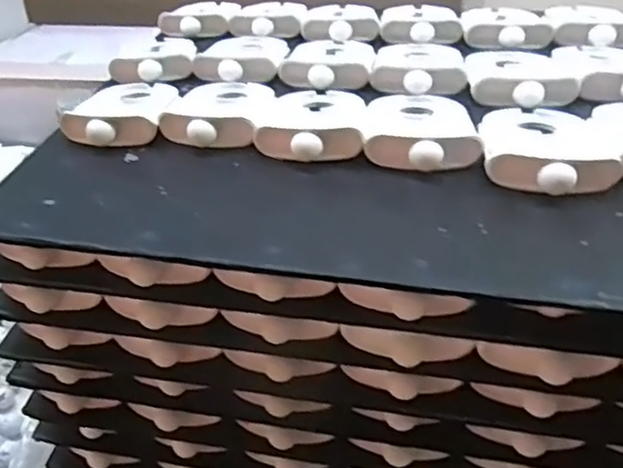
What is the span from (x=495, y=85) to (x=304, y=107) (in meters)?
0.113

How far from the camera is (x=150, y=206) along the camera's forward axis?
318mm

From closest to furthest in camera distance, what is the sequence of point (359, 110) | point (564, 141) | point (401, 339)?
point (401, 339)
point (564, 141)
point (359, 110)

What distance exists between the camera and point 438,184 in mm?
335

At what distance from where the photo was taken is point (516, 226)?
30.9 cm

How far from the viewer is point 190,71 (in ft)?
1.463

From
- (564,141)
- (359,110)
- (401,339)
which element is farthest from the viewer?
(359,110)

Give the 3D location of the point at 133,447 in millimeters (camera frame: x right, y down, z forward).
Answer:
(-118, 139, 430)

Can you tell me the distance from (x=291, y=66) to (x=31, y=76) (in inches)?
22.74

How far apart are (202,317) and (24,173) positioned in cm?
13.1

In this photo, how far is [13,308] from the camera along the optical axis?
33.7 cm

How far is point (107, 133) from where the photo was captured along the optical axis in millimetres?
357

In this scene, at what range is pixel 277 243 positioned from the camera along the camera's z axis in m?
0.291

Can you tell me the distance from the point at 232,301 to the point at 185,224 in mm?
42

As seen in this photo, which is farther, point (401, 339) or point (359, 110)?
point (359, 110)

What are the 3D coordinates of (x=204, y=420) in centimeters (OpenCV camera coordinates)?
(-6.1, 10.4, 37.5)

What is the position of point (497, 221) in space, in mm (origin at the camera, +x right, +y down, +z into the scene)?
(82, -6, 311)

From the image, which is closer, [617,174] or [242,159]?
[617,174]

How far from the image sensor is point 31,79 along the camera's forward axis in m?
0.857

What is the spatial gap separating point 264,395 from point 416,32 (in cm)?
28.2

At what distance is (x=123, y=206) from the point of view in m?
0.320

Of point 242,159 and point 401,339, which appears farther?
point 242,159

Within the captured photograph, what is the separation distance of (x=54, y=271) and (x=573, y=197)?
9.95 inches
